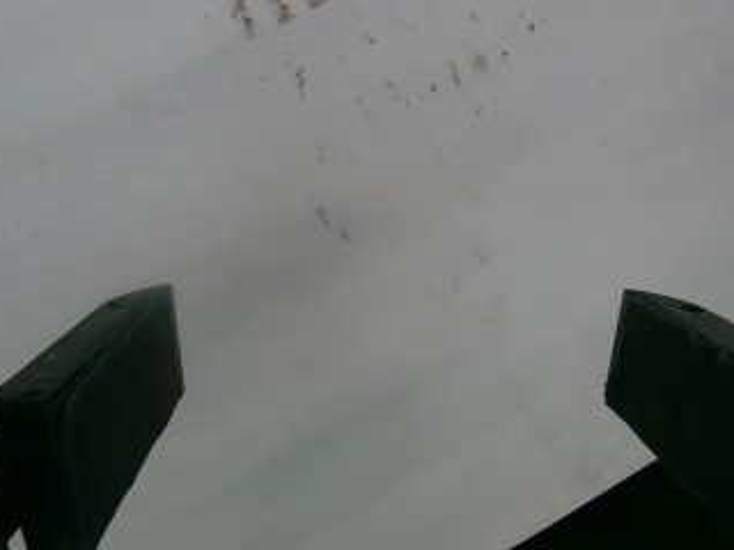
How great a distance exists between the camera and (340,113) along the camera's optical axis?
164mm

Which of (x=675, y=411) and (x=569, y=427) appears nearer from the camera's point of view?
(x=675, y=411)

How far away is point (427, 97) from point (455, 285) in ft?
0.221

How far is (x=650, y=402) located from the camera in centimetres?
8.6

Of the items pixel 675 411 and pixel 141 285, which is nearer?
pixel 675 411

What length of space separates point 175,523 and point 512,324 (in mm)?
145

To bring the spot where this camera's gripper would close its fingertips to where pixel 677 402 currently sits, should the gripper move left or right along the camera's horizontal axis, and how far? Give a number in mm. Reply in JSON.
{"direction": "right", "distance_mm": 44}

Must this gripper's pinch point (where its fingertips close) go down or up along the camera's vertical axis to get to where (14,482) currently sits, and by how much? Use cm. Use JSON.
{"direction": "down", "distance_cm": 1.9}

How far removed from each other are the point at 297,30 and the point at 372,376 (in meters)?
0.121

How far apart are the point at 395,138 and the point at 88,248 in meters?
0.107

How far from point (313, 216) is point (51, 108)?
8.6 cm

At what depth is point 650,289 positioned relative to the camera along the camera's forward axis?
0.207 meters

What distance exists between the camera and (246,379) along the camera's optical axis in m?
0.172

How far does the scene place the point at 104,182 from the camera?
15.0cm

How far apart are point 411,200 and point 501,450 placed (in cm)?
10.8

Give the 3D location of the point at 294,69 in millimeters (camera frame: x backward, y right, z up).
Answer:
(-158, -23, 66)

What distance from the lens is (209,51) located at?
151 mm

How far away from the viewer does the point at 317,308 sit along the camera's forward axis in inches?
6.86

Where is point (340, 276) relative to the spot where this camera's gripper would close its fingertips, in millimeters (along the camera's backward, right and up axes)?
(-61, -14, 6)

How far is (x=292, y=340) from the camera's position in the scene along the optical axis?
17.4cm

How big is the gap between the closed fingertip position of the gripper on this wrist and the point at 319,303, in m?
0.065

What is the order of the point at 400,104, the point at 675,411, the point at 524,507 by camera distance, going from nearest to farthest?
the point at 675,411, the point at 400,104, the point at 524,507

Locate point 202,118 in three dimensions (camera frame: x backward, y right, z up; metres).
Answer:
(-0.154, -0.052, 0.050)

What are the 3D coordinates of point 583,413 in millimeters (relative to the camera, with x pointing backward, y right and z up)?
(-210, 89, -57)

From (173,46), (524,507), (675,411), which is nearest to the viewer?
(675,411)

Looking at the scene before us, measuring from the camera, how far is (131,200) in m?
0.153

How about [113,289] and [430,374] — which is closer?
[113,289]
